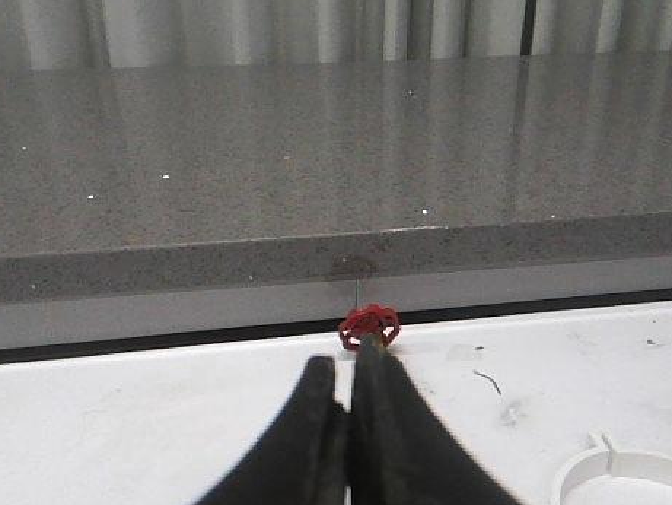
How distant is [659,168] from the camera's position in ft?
2.333

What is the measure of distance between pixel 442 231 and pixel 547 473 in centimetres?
21.2

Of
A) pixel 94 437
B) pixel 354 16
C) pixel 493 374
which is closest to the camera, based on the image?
pixel 94 437

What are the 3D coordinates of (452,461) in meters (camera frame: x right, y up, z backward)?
(0.014, -0.025, -0.086)

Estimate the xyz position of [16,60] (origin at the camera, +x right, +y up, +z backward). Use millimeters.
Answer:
(-495, 298, -1129)

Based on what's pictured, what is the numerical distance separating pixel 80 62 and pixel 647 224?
90.9cm

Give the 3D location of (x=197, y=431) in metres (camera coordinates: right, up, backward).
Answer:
(-0.099, -0.128, -0.521)

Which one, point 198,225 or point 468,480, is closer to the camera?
point 468,480

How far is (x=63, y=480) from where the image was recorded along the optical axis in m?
0.481

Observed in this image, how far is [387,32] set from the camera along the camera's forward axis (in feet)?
3.836

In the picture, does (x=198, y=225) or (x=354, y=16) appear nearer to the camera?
(x=198, y=225)

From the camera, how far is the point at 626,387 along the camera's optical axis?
1.821ft

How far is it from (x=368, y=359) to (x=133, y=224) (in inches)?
20.70

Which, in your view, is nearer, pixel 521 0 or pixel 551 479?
pixel 551 479

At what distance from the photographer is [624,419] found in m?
0.523

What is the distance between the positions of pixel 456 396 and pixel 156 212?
0.303m

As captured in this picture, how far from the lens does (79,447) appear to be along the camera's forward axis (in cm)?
50.9

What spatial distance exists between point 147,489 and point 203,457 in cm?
4.2

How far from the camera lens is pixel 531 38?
48.10 inches

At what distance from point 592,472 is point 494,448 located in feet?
0.214

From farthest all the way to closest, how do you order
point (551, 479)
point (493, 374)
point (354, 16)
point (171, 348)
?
1. point (354, 16)
2. point (171, 348)
3. point (493, 374)
4. point (551, 479)

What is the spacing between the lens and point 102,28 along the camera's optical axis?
113.7cm

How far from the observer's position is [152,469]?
0.489m
